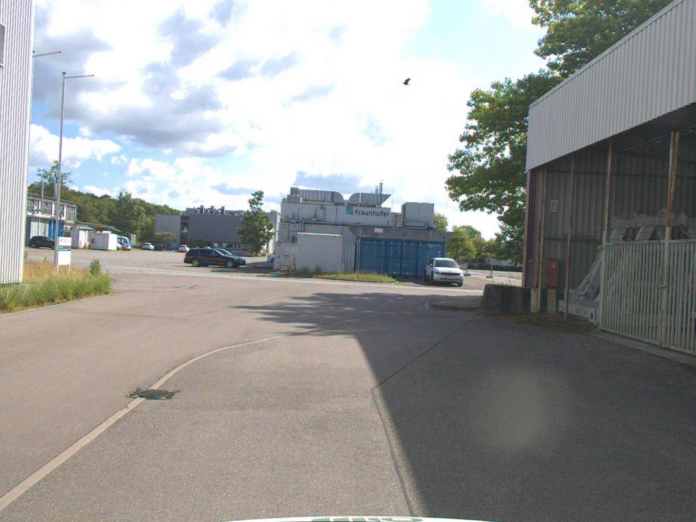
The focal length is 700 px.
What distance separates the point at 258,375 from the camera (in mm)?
8987

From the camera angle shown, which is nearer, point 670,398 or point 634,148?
point 670,398

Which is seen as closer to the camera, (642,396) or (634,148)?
(642,396)

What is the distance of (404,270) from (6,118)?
3315 cm

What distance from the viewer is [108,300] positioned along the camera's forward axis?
18.4 m

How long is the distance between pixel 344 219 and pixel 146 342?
43.8m

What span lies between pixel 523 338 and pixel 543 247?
247 inches

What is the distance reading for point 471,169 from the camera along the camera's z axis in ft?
98.4

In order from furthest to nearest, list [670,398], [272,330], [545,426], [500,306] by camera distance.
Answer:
1. [500,306]
2. [272,330]
3. [670,398]
4. [545,426]

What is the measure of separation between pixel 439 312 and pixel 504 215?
9.23 metres

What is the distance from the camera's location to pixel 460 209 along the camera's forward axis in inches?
1233

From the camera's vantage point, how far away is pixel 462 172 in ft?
99.9

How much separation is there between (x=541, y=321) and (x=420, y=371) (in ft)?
27.2

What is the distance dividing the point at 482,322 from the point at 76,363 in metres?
10.3

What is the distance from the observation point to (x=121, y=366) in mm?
9195

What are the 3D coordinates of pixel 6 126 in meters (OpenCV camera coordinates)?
(-9.11, -3.41, 18.47)

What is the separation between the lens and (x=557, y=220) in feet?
66.1

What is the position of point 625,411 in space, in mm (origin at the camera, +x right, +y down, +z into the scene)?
(2856, 1475, 7315)

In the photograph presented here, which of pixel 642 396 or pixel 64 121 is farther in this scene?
pixel 64 121

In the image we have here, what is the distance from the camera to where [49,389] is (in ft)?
24.7

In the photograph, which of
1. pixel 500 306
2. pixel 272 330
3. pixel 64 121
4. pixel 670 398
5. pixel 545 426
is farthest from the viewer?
pixel 64 121

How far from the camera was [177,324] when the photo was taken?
14.1m

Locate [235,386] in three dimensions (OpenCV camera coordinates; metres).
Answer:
(-1.33, 1.41, 8.29)
